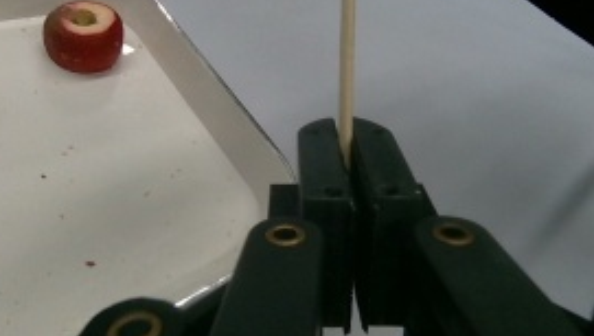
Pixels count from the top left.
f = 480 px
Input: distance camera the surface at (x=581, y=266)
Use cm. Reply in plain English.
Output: Depth: 21.0 centimeters.
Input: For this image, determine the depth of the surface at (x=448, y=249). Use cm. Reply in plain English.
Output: 6.7 centimeters.
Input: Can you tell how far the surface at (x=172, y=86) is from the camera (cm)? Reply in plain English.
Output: Looks like 19.4 centimeters.
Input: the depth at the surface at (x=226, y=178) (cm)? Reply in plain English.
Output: Estimated at 17.4 centimeters.
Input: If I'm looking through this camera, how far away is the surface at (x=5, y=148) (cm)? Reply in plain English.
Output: Depth: 15.3 centimeters.
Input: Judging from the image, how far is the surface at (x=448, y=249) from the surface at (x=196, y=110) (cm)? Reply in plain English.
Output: Somewhere around 13.9 centimeters.
